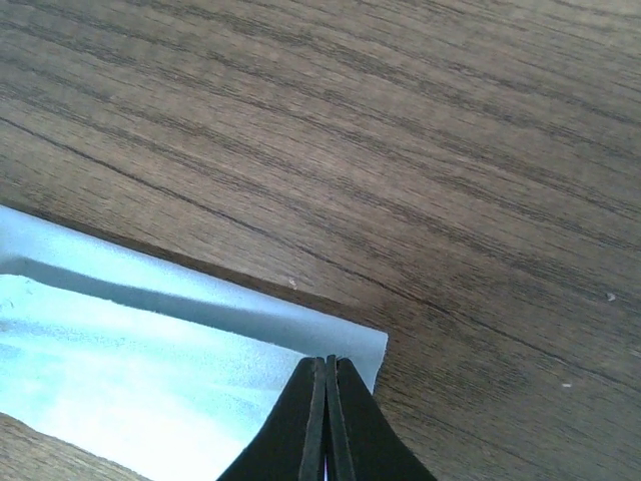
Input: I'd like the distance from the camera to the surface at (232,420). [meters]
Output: 0.121
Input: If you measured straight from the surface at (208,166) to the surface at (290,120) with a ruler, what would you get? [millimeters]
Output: 30
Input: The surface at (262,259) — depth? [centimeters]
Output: 12.2
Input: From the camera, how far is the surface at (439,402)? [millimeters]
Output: 114
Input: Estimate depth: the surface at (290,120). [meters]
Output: 0.122
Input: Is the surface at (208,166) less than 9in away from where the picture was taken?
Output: yes
